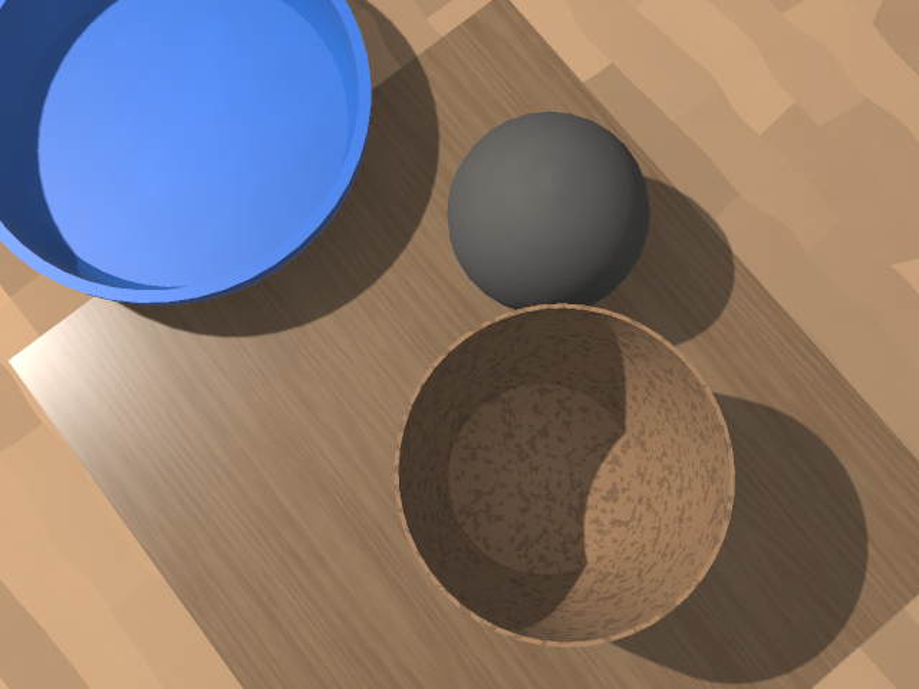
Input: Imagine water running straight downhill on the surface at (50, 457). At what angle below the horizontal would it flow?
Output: approximately 0°
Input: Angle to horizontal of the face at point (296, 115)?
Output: approximately 0°
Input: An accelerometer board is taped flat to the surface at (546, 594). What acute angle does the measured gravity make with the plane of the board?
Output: approximately 15°
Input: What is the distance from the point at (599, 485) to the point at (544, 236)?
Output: approximately 9.6 centimeters
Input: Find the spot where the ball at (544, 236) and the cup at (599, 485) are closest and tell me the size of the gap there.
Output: approximately 0.9 centimeters
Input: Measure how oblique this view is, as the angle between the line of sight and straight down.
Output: approximately 10°
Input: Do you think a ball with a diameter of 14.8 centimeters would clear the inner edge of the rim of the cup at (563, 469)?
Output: no
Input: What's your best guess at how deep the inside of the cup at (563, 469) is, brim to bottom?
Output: approximately 7.4 centimeters
